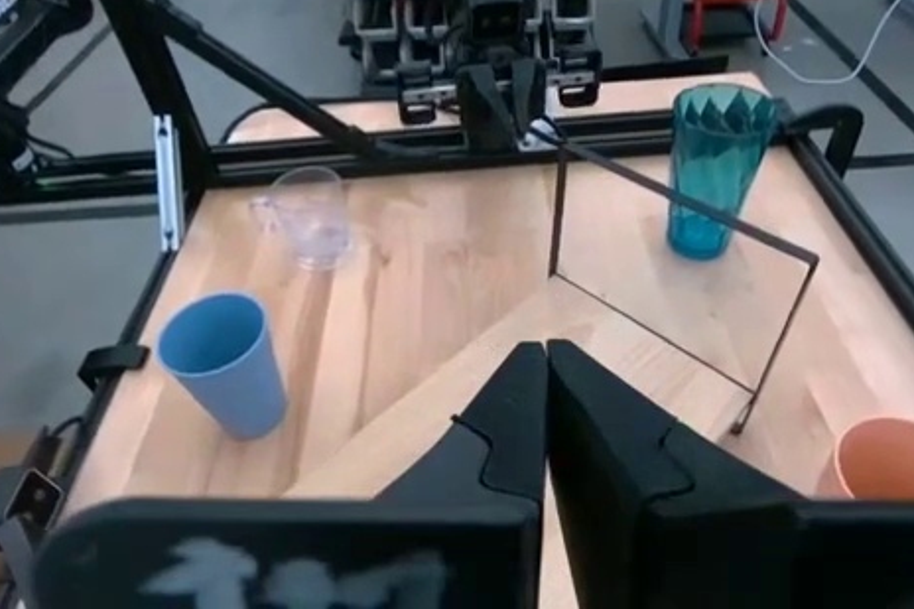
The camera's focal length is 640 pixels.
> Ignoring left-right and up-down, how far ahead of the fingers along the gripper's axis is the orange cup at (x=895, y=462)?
The gripper's remaining advance to be level with the orange cup at (x=895, y=462) is 8 inches.
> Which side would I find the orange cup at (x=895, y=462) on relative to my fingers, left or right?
Relative to the end effector, the orange cup at (x=895, y=462) falls on the right.
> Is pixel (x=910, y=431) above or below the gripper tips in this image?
In the image, pixel (x=910, y=431) is below the gripper tips.
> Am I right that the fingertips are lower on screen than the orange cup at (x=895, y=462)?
No.
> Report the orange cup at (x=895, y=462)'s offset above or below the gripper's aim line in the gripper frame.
The up/down offset of the orange cup at (x=895, y=462) from the tool axis, in the gripper frame, is 7 inches down.
